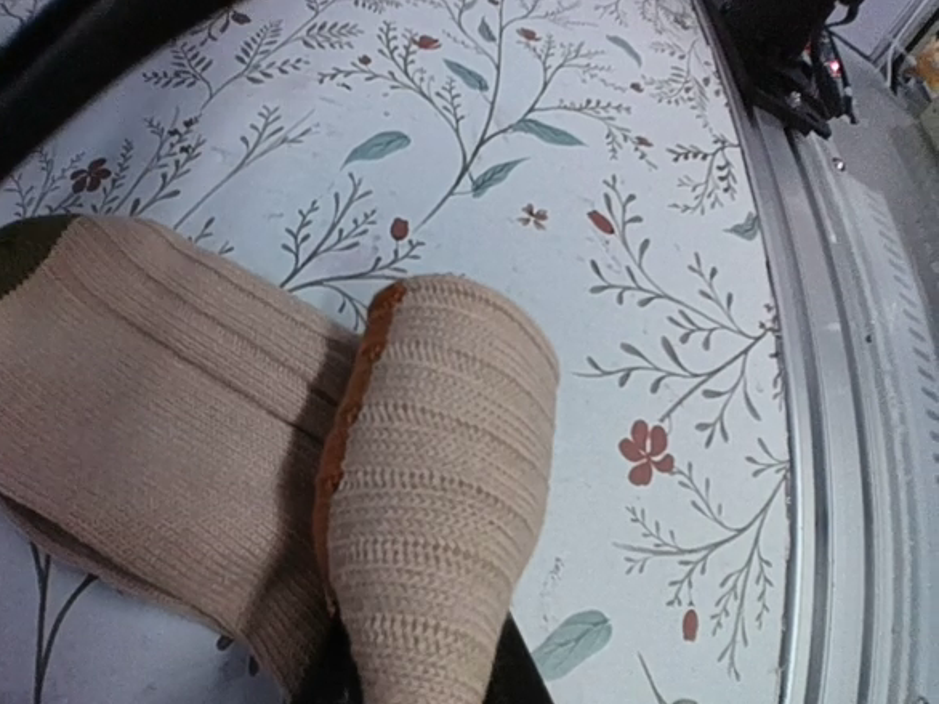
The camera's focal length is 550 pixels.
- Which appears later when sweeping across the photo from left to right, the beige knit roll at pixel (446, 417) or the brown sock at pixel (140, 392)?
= the beige knit roll
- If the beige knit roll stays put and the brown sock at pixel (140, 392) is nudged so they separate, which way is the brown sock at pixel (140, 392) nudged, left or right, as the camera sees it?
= left
